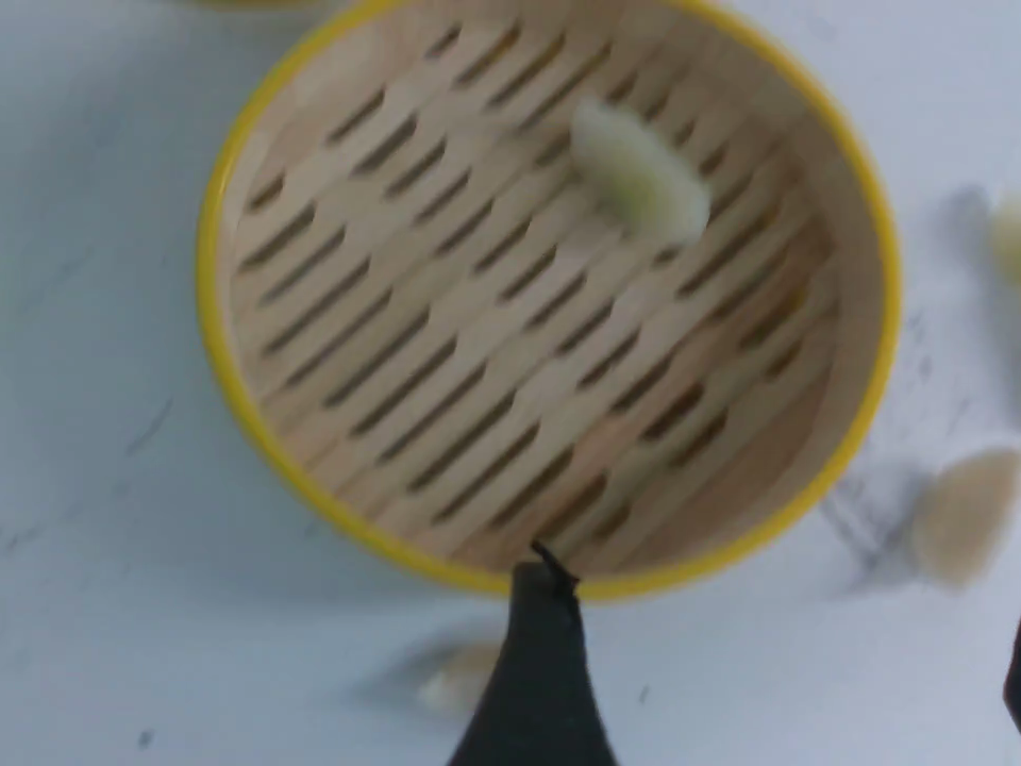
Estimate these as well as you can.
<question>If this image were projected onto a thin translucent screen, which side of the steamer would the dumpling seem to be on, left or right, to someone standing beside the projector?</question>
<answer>right</answer>
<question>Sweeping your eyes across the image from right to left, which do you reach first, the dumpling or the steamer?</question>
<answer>the dumpling</answer>
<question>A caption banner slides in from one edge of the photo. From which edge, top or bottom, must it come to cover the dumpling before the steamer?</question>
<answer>top</answer>
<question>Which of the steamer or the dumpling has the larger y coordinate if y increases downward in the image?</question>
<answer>the steamer</answer>
